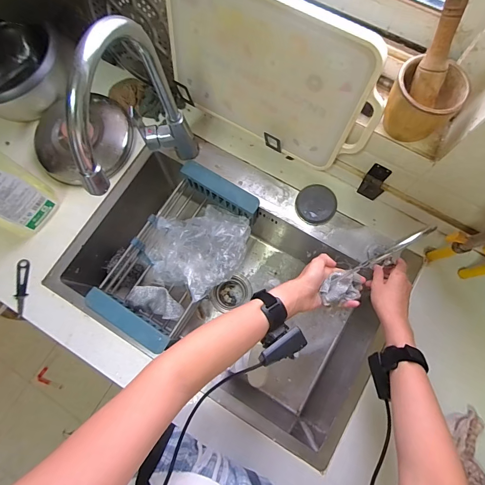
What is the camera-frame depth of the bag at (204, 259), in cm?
72.3
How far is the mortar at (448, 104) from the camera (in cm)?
51.3
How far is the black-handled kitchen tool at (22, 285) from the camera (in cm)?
66.2
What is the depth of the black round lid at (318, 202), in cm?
69.4
